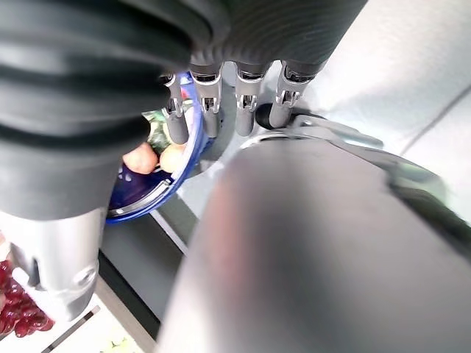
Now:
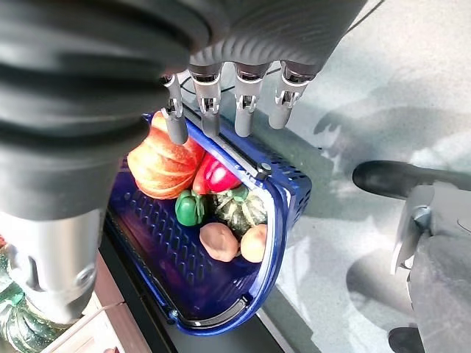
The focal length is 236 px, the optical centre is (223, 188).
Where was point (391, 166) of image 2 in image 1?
hidden
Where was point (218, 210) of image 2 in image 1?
hidden
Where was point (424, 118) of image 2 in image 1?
hidden
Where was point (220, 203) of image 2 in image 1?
hidden
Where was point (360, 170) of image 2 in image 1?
[261, 112]
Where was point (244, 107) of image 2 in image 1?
on the gripper
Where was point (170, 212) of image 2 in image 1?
hidden
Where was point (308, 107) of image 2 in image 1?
hidden
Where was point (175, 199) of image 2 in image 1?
hidden
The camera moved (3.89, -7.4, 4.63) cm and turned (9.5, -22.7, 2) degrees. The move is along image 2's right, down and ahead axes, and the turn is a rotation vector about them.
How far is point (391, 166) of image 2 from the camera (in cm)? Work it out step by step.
In image 1: hidden, so can't triangulate
Estimated depth ≈ 52.8 cm
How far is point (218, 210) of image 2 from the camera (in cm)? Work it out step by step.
In image 1: hidden, so can't triangulate
Estimated depth ≈ 57.5 cm
